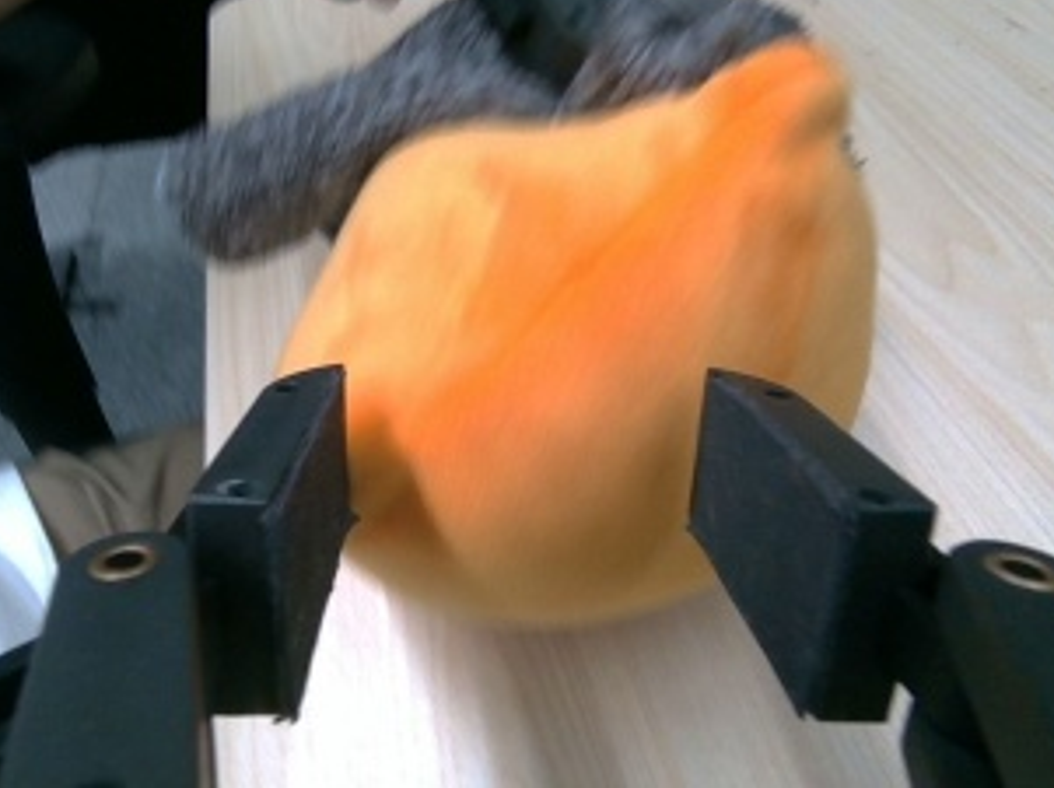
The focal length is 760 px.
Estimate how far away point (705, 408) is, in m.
0.098
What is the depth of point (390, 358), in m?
0.114
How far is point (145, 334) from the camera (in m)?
1.254
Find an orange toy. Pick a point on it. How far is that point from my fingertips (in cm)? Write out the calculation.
Where the fingertips would meet: pixel (508, 412), depth ≈ 11.2 cm
Orange toy: pixel (583, 351), depth ≈ 12.0 cm
Ahead = object depth - fingertip depth = 12.0 - 11.2 = 0.8 cm
Right of the fingertips ≈ 1.2 cm
Down from the fingertips ≈ -0.9 cm
Distance = sqrt(ahead^2 + right^2 + down^2) = sqrt(0.8^2 + 1.2^2 + (-0.9)^2) = 1.7 cm
